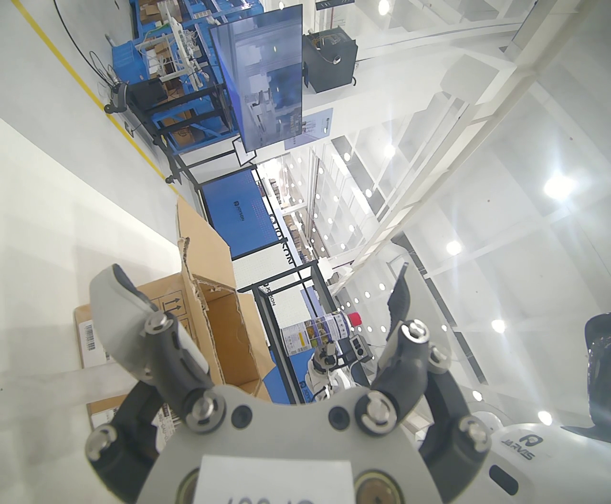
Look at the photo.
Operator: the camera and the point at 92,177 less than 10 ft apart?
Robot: yep
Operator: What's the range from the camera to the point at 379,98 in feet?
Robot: ~11.6 ft
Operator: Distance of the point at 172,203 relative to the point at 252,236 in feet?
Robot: ~4.2 ft
